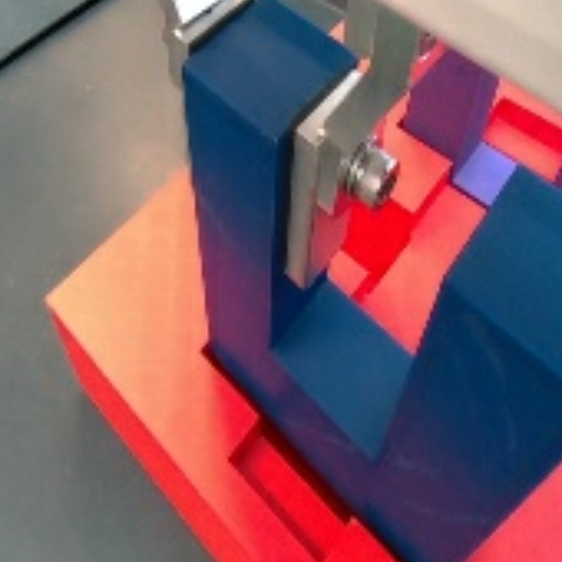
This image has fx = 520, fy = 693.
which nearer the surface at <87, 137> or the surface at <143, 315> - the surface at <143, 315>
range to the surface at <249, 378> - 7.3 in
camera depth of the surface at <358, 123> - 4.5 in
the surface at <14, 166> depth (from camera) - 12.8 in
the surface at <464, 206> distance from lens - 9.9 in
